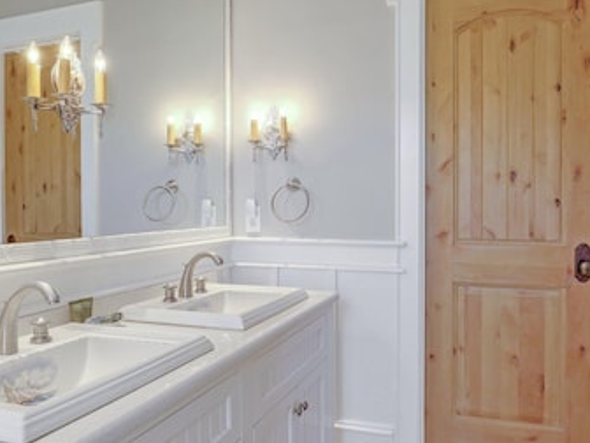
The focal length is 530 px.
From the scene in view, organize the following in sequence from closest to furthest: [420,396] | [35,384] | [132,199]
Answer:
[35,384]
[132,199]
[420,396]

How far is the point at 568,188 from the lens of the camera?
216 centimetres

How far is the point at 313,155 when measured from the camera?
2.42m

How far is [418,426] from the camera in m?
2.34

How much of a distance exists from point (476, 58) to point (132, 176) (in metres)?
1.53

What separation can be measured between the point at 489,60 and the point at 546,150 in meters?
0.46

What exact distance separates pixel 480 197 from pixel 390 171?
407 millimetres

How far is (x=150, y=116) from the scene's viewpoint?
2.09 metres

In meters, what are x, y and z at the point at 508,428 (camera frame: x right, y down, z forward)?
(0.92, 0.89, 2.30)

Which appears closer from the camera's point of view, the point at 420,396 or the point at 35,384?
the point at 35,384

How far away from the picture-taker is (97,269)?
1.70 meters

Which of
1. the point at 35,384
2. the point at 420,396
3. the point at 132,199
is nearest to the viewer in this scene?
the point at 35,384

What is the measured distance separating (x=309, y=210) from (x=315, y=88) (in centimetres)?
56

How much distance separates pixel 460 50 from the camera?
228 cm

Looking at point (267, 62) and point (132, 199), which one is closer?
point (132, 199)

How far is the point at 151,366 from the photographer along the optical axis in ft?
3.66

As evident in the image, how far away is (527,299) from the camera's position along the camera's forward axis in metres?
2.25

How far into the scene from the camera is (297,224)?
247 cm

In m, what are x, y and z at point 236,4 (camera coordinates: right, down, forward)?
(-0.29, -1.06, 2.54)

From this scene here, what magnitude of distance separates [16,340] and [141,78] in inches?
45.2

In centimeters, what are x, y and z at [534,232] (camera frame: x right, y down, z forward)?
(101, 5, 222)

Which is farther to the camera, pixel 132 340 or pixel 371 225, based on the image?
pixel 371 225

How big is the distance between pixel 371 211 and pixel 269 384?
1000mm
